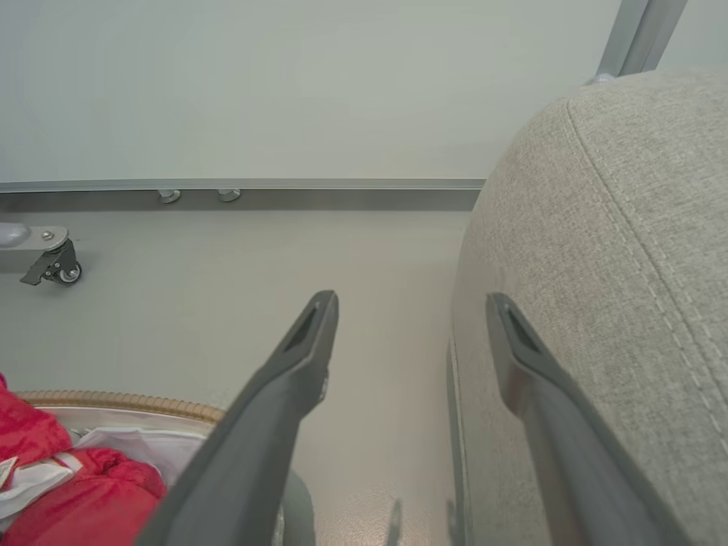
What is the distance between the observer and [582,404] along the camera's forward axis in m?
0.067

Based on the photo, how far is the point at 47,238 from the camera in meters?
0.545

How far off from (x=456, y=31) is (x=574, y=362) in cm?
42.7

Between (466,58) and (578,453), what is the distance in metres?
0.492

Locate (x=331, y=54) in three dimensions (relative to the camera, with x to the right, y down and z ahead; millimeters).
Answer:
(-40, -266, 453)

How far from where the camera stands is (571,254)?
6.13 inches

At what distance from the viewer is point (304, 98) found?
49.7cm

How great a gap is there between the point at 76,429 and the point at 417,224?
494 mm

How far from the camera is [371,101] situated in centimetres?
49.3

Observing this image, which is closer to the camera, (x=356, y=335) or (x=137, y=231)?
(x=356, y=335)

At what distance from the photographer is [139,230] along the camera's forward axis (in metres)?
0.658

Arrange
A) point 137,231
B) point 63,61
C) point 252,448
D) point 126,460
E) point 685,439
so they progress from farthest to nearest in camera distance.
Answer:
point 137,231 > point 63,61 > point 126,460 > point 685,439 > point 252,448

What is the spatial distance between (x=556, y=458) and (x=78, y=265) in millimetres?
702

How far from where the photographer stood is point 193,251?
615mm

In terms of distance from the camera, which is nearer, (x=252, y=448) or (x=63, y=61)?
(x=252, y=448)

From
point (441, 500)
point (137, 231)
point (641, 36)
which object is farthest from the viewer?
point (137, 231)

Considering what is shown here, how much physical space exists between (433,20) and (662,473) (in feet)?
1.546

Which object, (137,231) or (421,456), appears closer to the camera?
(421,456)

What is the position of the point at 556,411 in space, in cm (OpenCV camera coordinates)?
(3.6, 2.6, 6.7)

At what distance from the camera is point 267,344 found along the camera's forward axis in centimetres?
49.4

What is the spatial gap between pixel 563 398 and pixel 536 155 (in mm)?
179

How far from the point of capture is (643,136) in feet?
0.529

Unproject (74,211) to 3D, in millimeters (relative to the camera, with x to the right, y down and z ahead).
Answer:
(-522, -111, 703)
